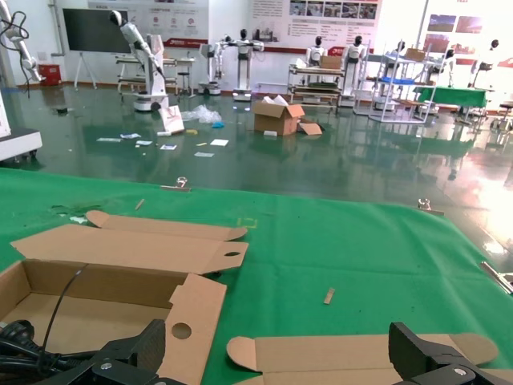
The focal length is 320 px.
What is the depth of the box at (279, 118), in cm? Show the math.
Real size ≈ 55.1 cm
Endpoints: (255, 117), (296, 120)
Size in the image = √((296 - 255)² + (120 - 117)²) = 41 px
Depth = focal length · real size / size in the image = 320 · 55.1 / 41 = 430.0 cm
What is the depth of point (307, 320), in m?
0.409
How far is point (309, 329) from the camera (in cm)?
39.5
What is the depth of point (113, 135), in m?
3.724
